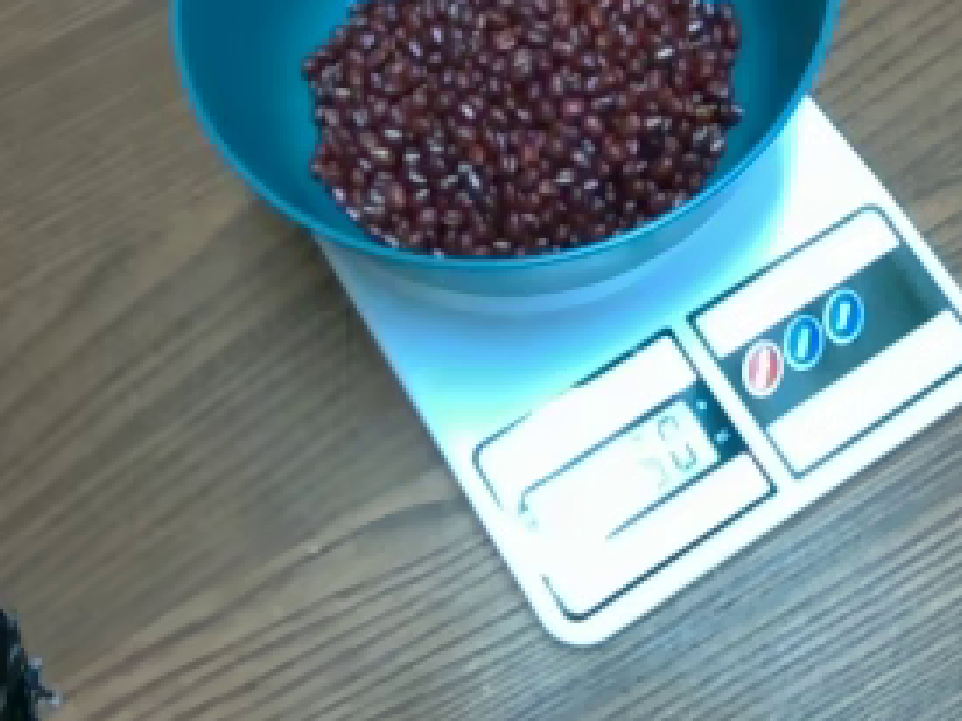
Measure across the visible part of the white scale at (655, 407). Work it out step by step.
Real size ≈ 15.2 cm
Edge pixels: (444, 455), (884, 188)
Size in the image = sqrt((884 - 444)^2 + (455 - 188)^2) = 515 px
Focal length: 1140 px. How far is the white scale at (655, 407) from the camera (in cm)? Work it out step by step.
Depth = focal length * real size / size in the image = 1140 * 15.2 / 515 = 33.6 cm
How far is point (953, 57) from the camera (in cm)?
38.3
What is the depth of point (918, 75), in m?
0.381
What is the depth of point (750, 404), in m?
0.324
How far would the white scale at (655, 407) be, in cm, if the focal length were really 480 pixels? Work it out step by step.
Depth = focal length * real size / size in the image = 480 * 15.2 / 515 = 14.2 cm
